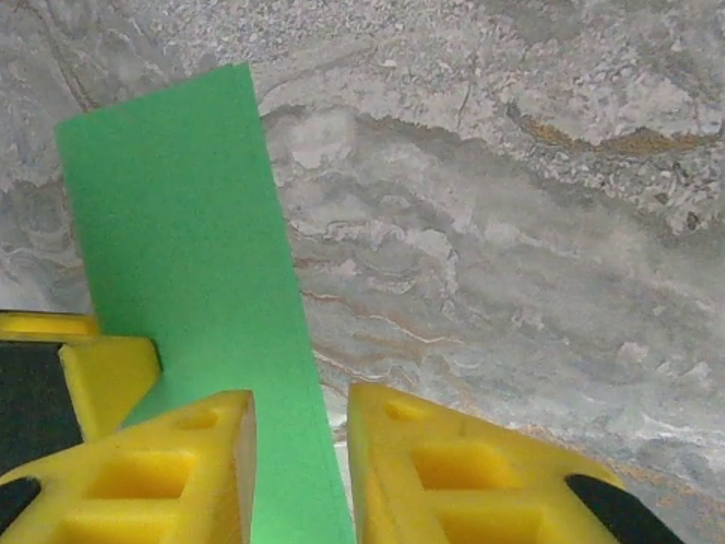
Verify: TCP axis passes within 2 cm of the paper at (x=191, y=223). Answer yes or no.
no
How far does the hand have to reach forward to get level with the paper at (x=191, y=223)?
114 mm.
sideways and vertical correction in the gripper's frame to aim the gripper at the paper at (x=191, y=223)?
Left by 38 mm, down by 26 mm.
